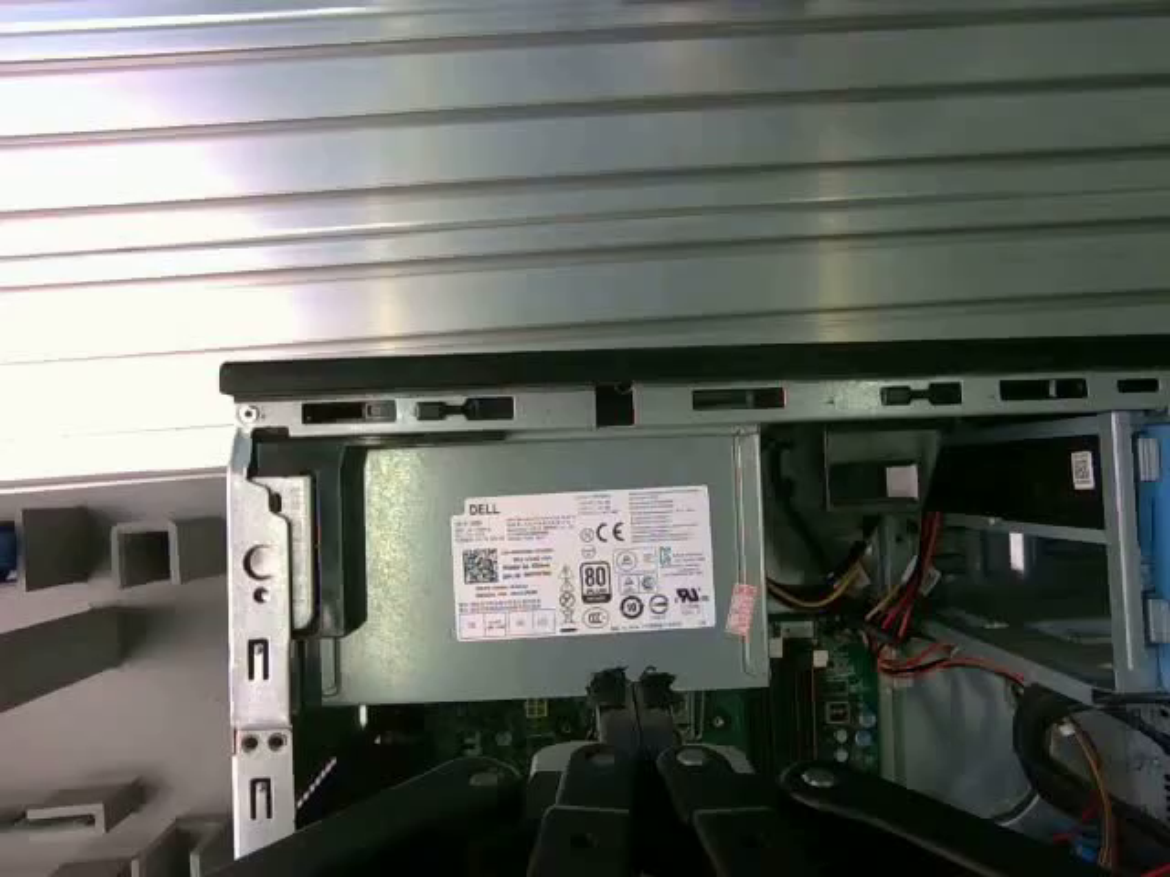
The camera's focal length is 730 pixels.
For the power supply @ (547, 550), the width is 76 mm.
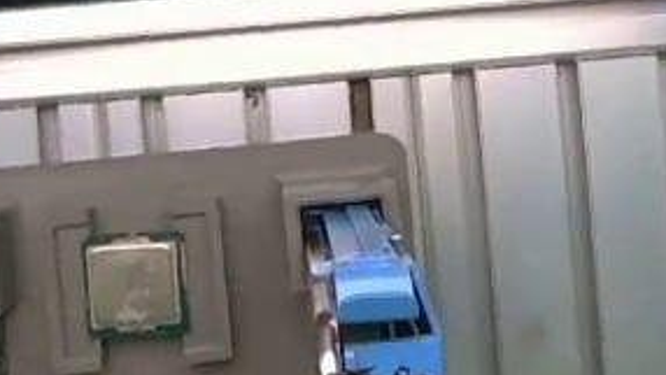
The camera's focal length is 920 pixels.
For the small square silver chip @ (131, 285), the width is 34 mm.
